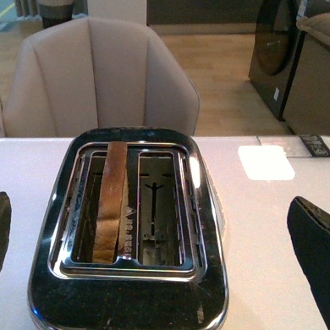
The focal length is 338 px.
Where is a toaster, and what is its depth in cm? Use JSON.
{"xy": [130, 238], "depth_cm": 27.3}
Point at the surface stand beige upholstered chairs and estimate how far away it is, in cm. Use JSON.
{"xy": [96, 76], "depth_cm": 90.4}
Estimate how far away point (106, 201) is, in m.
0.27
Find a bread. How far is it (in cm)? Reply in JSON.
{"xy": [111, 198], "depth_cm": 27.2}
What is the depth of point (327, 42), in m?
1.54
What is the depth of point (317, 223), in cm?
8.6
